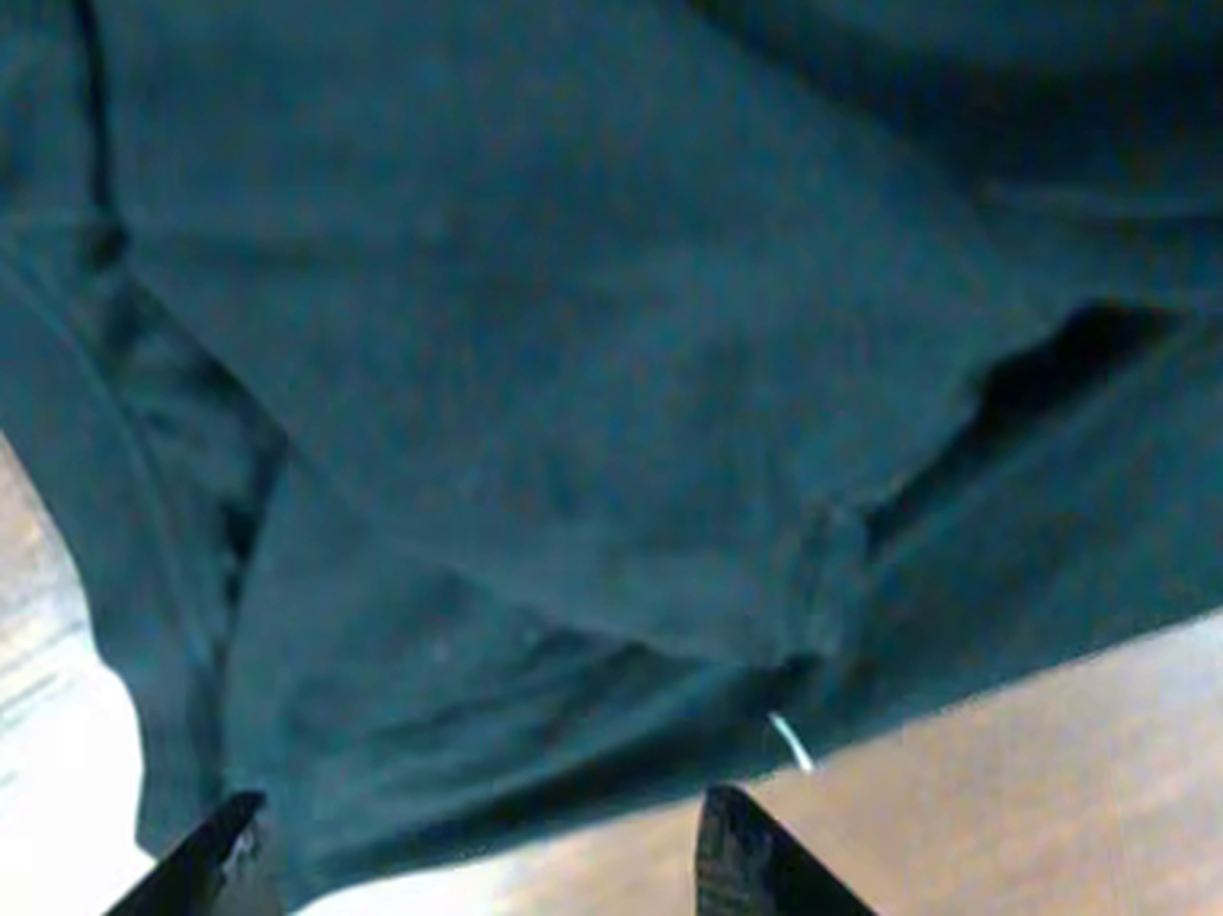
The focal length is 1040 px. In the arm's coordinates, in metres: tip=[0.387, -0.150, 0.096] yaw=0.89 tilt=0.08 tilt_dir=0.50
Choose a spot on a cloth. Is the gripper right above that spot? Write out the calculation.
Cloth: pixel (488, 248)
Spot straight below the gripper: (452, 393)
Offset right in the picture ≈ 0.007 m
Offset up in the picture ≈ 0.026 m
Picture right, in the arm's axes = (cos(yaw), sin(yaw)) = (cos(0.89), sin(0.89)) = (0.629, 0.777)
Picture up, in the arm's axes = (-sin(yaw), cos(yaw)) = (-0.777, 0.629)
Move = offset right × picture right + offset up × picture up = 0.007 × (0.629, 0.777) + 0.026 × (-0.777, 0.629) = (-0.016, 0.022) m
New position = tip + move = (0.387, -0.150) + (-0.016, 0.022) = (0.371, -0.128) m
Length of the move = √((-0.016)² + 0.022²) = 0.027 m
Lined up (within 0.02 m)? 0.027 ≥ 0.02, so no
